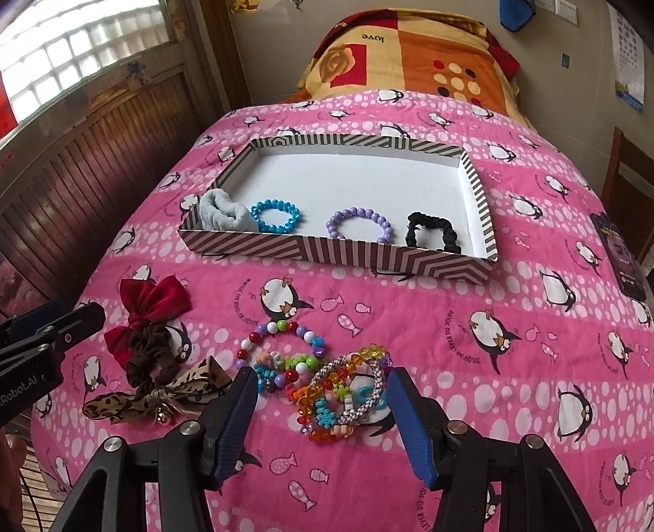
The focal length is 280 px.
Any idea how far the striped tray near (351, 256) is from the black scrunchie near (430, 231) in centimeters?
9.9 centimeters
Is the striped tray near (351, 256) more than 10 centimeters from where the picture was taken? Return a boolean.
True
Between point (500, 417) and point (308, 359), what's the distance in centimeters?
15.8 centimeters
